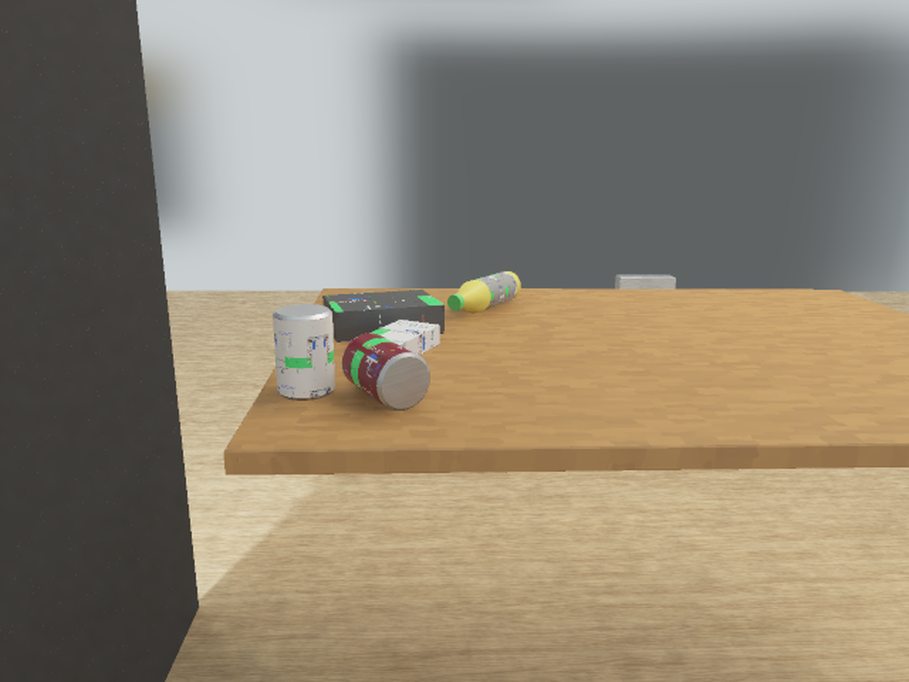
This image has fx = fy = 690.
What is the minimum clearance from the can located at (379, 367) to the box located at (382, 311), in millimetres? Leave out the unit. 206
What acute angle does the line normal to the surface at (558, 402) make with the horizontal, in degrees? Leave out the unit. 90
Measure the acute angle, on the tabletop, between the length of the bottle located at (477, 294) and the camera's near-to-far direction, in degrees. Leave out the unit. 34
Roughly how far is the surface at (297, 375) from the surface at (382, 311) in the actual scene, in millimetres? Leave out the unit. 302
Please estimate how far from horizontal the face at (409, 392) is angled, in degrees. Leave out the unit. 90
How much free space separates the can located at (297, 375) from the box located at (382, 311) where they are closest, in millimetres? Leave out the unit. 191
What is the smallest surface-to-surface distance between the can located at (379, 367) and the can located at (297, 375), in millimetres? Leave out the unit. 10
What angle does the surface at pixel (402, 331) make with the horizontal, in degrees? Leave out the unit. 0
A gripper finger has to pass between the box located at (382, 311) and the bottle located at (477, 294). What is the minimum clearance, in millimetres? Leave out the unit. 41
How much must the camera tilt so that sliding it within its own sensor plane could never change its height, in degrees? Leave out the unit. 74
